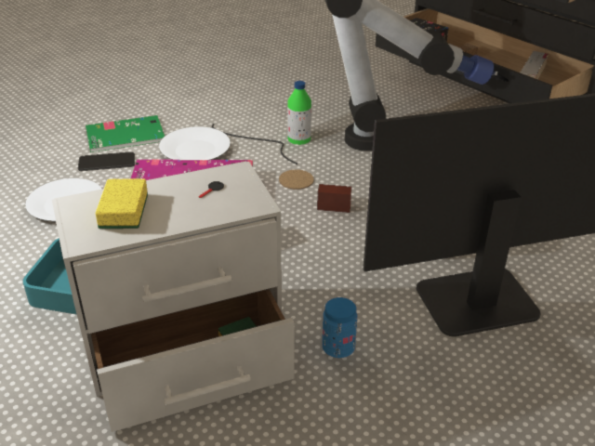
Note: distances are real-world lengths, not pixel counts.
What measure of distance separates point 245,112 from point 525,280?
1012mm

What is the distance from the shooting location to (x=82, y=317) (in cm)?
117.2

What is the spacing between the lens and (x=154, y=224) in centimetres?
117.0

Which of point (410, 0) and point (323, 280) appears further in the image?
point (410, 0)

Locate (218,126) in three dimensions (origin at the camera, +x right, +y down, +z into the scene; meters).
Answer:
(-0.234, -0.283, 2.102)

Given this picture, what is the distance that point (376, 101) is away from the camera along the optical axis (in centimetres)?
193.3

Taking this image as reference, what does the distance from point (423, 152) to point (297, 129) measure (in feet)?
2.645

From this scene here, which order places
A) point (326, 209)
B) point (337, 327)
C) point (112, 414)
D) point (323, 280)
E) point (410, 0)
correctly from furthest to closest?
point (410, 0), point (326, 209), point (323, 280), point (337, 327), point (112, 414)

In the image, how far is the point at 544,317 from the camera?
4.786 ft

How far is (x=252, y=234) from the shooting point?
1192 mm

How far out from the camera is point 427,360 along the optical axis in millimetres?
1360

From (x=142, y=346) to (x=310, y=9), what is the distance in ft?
6.324

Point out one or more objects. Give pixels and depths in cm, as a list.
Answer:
- book (124, 133): 204.1 cm
- monitor (480, 200): 132.6 cm

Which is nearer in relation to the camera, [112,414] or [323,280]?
[112,414]

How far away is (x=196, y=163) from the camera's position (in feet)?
5.991

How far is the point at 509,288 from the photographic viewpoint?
151.5 centimetres

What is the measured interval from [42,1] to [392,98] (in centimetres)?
162.0

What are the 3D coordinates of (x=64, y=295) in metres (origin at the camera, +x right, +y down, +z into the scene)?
(-0.466, 0.146, 1.430)
